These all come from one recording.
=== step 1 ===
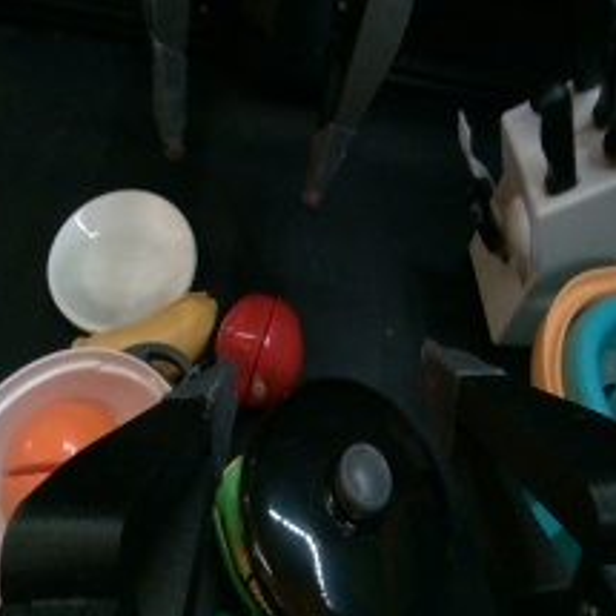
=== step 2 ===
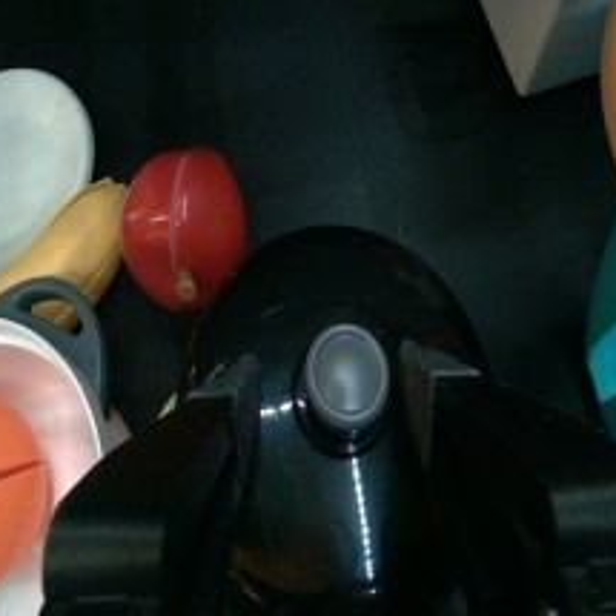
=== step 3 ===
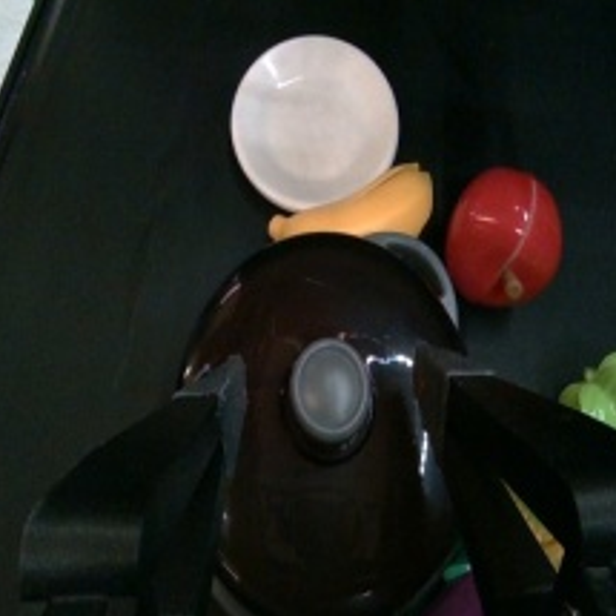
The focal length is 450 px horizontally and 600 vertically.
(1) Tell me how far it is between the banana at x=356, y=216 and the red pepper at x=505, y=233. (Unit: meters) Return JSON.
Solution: {"result_m": 0.072}
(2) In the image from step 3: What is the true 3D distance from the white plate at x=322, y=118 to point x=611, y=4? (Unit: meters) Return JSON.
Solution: {"result_m": 0.230}
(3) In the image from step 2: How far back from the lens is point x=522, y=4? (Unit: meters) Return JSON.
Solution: {"result_m": 0.209}
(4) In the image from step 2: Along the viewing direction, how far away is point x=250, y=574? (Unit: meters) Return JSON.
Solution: {"result_m": 0.123}
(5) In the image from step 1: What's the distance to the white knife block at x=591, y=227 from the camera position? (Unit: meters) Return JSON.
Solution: {"result_m": 0.251}
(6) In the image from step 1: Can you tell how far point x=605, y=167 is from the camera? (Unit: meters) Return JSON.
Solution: {"result_m": 0.237}
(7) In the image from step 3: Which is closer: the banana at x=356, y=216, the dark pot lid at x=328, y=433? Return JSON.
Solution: {"result": "dark pot lid"}
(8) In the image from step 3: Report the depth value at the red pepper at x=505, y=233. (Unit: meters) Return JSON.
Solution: {"result_m": 0.211}
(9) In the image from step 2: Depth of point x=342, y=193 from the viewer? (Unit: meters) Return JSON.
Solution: {"result_m": 0.225}
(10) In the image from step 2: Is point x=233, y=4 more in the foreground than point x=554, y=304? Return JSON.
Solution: {"result": false}
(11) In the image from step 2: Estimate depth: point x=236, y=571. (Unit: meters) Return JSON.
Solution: {"result_m": 0.124}
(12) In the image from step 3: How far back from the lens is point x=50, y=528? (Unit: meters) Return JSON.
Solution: {"result_m": 0.071}
